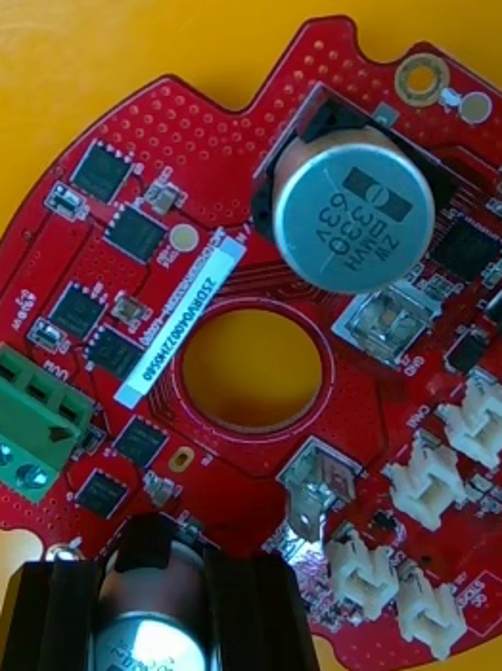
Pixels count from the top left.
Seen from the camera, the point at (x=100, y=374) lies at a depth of 10.1cm.
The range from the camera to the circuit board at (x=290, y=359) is 11.2cm.
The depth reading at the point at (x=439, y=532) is 11.3cm.
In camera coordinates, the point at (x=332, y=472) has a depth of 10.8cm.
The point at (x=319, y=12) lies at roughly 9.3cm from the camera.
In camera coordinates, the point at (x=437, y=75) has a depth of 8.7cm.
